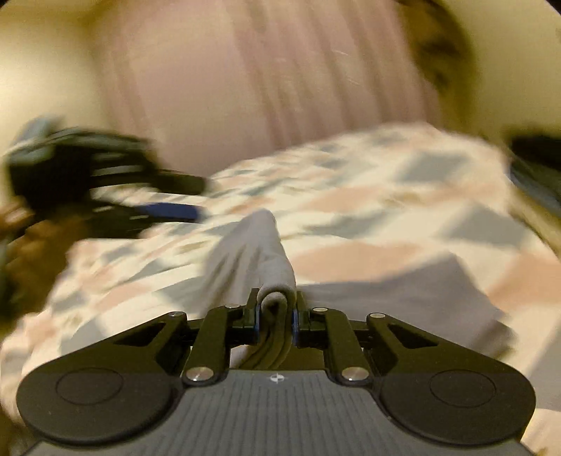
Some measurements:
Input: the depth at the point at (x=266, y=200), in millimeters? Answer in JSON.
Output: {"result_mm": 741}
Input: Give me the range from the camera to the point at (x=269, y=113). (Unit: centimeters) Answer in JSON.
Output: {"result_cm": 179.4}
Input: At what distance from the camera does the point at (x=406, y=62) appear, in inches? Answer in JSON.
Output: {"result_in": 56.8}
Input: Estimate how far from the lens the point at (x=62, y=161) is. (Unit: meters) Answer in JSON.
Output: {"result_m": 0.128}
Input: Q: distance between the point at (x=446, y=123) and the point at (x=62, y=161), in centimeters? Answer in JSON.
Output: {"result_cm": 224.7}
